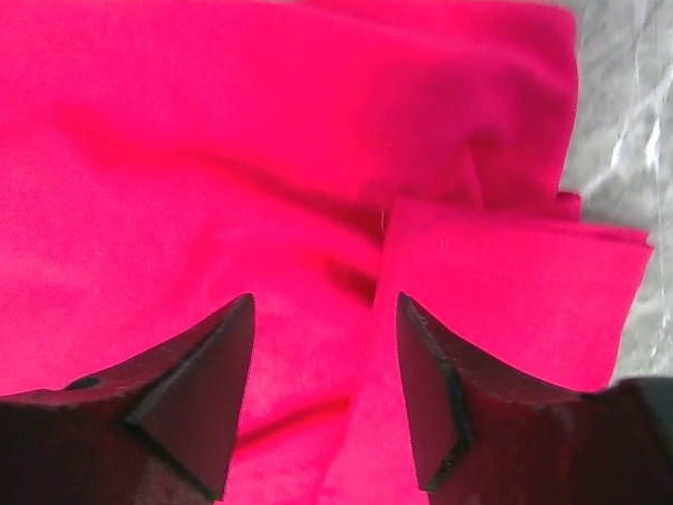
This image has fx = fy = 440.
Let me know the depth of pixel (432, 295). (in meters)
Pixel (432, 295) sits about 0.195 m away.
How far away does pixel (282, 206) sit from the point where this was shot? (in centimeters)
19.8 cm, roughly.
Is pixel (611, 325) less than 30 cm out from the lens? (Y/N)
Y
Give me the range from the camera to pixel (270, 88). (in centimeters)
Approximately 17.6 cm.
